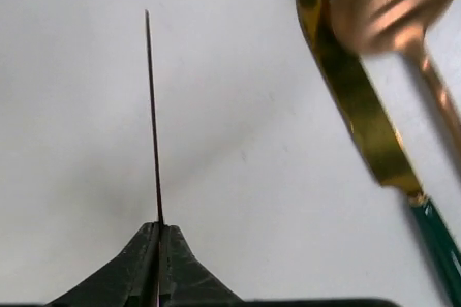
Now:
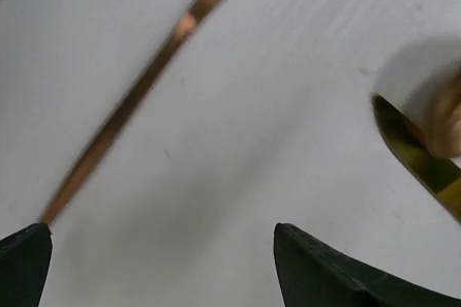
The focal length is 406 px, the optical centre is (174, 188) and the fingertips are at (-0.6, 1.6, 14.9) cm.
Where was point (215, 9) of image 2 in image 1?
out of view
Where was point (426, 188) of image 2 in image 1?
[327, 85]
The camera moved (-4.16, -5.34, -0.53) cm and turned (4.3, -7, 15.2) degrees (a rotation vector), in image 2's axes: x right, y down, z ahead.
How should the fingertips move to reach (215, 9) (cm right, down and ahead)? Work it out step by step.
Same point in image 1: out of view, so can't triangulate
Estimated depth ≈ 16.5 cm
Right of the camera = (x − centre x) × depth / focal length = (215 − 174) × 16.5 / 406 = 1.7 cm
Down from the camera = (y − centre y) × depth / focal length = (9 − 188) × 16.5 / 406 = -7.3 cm
From the fingertips = (right, down, depth) − fingertips = (1.7, -7.3, 16.5) − (-0.6, 1.6, 14.9) = (2.3, -8.9, 1.6) cm
Between the fingers? no
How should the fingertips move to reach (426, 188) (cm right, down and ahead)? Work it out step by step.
Same point in image 1: (327, 85)
Lens distortion: small
Corrected for the turn = (327, 85) rotated by (-4.3, 7, -15.2) degrees = (352, 68)
Disparity in y = 68 − 188 = -120 px
Pixels from centre = 68 − 188 = -120 px
Depth = (focal length × move down − pixels from centre × move ahead) / disparity = (406 × (-5.34) − (-120) × (-0.53)) / (-120) = (-2168.04 − 63.6) / (-120) = -2231.64 / (-120) = 18.6 cm
Right of the camera ≈ 11.7 cm
Down from the camera ≈ 0.0 cm
From the fingertips = (right, down, depth) − fingertips = (11.7, 0.0, 18.6) − (-0.6, 1.6, 14.9) = (12.3, -1.6, 3.7) cm
Between the fingers? no
